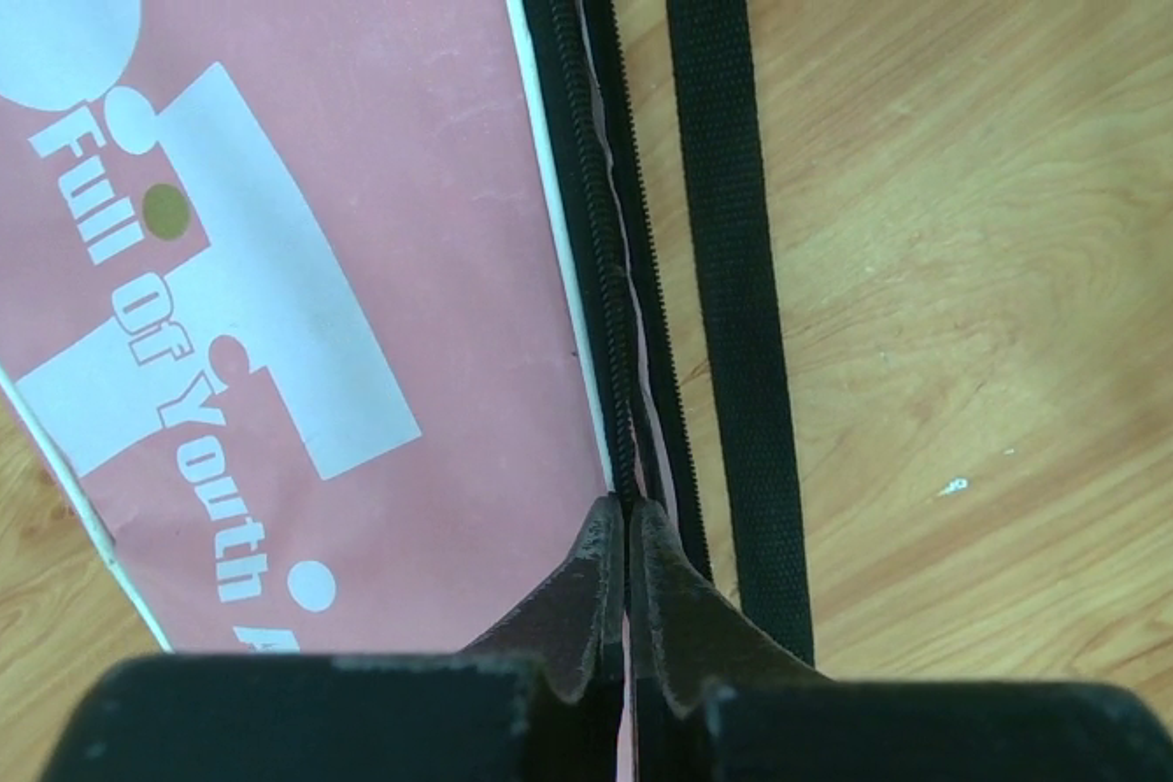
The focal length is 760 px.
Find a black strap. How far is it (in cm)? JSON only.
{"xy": [712, 74], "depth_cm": 17.6}
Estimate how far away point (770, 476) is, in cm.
19.6
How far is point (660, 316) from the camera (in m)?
0.187
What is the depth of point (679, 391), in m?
0.192
